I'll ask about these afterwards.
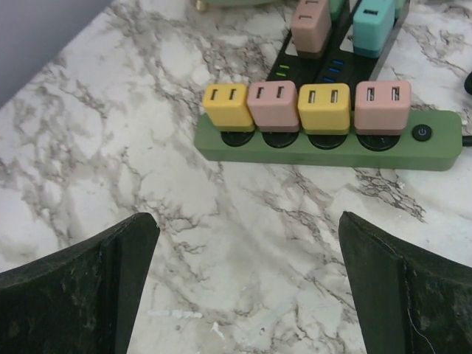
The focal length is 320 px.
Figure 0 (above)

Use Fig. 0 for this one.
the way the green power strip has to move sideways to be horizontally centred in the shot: left.
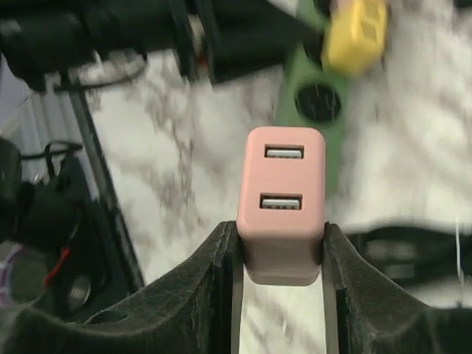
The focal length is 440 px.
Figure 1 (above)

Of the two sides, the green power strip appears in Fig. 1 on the right.
